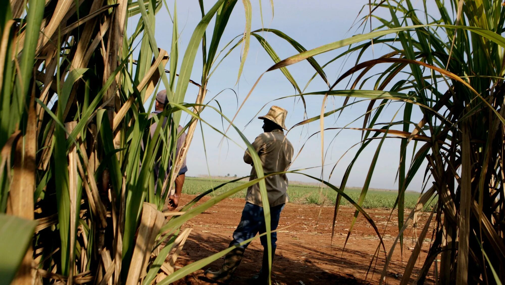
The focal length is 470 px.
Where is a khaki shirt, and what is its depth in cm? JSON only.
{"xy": [271, 163], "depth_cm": 466.1}
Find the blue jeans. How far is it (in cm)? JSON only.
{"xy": [256, 224], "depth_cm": 455.1}
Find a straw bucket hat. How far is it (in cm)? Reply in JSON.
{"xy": [276, 115], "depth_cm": 478.6}
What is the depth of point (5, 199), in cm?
184.8
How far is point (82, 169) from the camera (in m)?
2.134
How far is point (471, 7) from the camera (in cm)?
268.4
